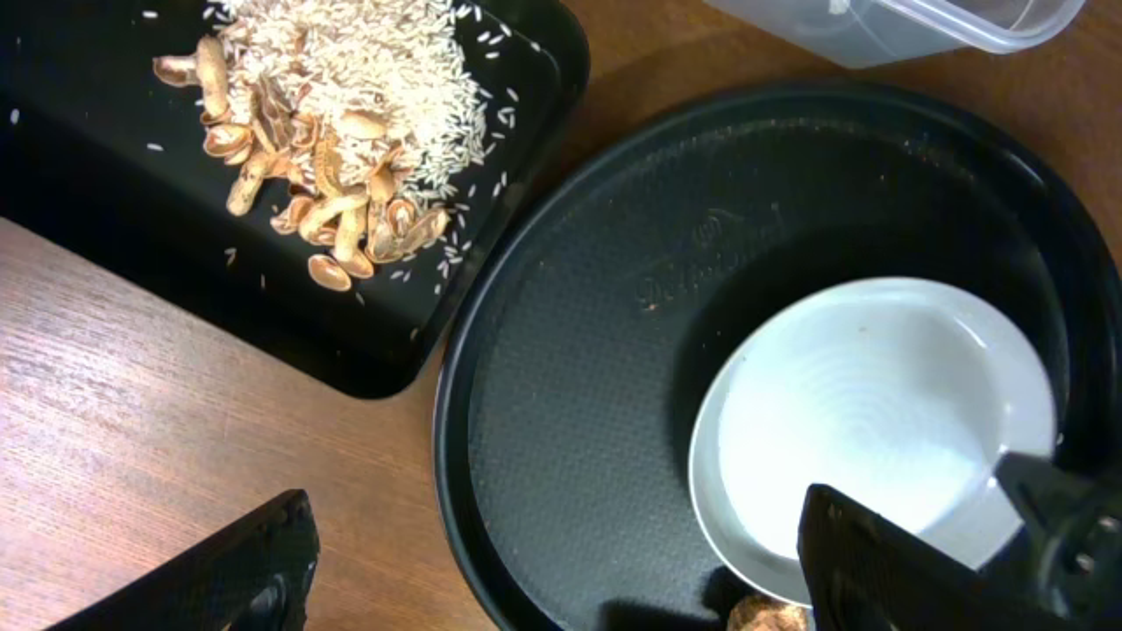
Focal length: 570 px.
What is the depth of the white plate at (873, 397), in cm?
31.4
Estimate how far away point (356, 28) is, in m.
0.25
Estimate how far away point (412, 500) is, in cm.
31.0
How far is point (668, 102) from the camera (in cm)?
27.2
